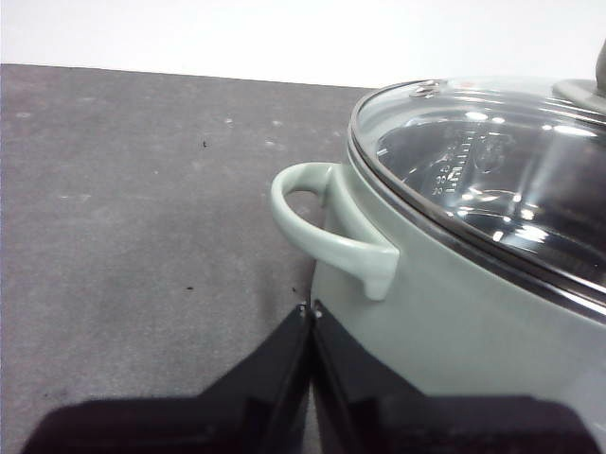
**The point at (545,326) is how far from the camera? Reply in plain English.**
5.7 in, roughly.

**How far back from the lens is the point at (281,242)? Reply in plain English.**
Roughly 14.3 in.

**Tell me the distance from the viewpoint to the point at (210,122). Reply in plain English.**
The depth is 21.9 in.

